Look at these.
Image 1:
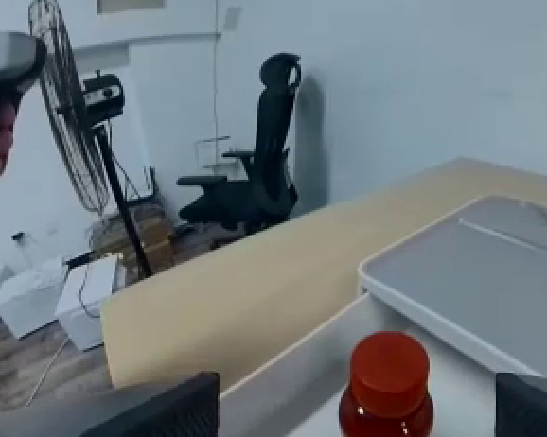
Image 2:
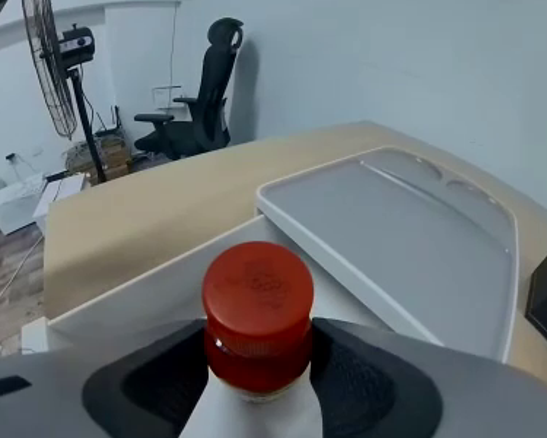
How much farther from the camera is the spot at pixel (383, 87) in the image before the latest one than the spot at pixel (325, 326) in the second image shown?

38.7 inches.

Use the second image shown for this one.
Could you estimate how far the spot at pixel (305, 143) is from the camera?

About 20.0 inches.

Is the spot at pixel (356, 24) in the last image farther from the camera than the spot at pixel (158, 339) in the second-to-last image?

Yes.

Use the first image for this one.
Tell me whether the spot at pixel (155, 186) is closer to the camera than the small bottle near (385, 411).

No.

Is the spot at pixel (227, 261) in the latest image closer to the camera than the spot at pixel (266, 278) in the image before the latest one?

Yes.

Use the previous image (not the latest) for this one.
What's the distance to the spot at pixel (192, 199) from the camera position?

About 90.9 inches.

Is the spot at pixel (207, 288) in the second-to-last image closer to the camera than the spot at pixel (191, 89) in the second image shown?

Yes.

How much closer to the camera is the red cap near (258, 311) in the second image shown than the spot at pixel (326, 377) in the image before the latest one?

4.9 inches.

